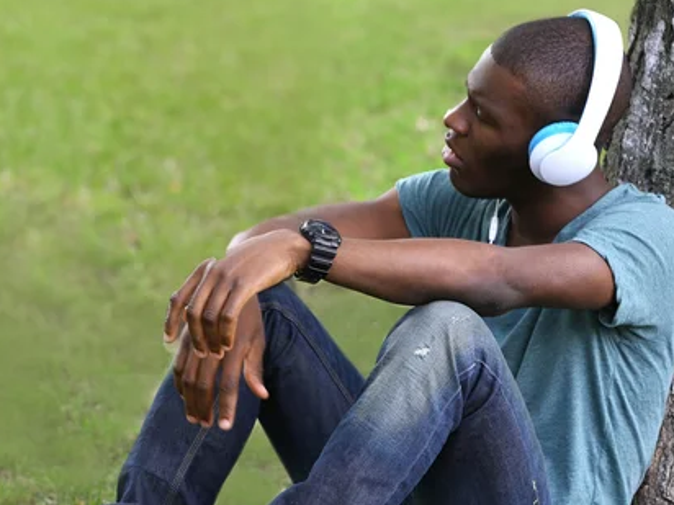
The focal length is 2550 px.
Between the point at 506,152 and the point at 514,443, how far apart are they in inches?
36.0

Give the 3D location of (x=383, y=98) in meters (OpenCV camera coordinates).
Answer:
(0.32, -1.04, 17.28)

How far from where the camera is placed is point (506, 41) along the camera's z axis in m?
5.91

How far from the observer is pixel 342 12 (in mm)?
19947

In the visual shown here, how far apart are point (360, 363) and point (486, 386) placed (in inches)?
211

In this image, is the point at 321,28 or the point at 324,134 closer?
the point at 324,134

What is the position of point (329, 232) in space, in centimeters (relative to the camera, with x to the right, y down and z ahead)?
(-2, -4, 534)

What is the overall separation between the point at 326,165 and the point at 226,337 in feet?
35.1

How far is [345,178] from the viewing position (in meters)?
15.6

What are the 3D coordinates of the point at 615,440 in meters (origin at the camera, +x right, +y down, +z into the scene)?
(0.62, 0.42, 5.67)

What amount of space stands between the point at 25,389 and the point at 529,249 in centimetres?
562

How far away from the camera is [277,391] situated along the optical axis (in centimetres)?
619

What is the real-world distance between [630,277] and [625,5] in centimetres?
1394

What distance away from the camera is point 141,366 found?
37.5ft

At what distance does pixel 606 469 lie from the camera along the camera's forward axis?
18.7 feet

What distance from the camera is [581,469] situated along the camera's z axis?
18.4 ft

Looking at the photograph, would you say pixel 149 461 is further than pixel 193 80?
No

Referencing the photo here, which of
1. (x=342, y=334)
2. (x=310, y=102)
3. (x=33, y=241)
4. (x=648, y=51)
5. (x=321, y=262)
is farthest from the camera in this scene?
(x=310, y=102)

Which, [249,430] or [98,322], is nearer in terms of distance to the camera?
[249,430]

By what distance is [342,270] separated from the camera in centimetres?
533

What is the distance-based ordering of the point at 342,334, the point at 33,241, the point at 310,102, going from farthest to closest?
the point at 310,102
the point at 33,241
the point at 342,334

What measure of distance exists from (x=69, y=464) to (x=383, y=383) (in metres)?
4.29

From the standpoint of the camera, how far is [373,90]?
57.6 feet
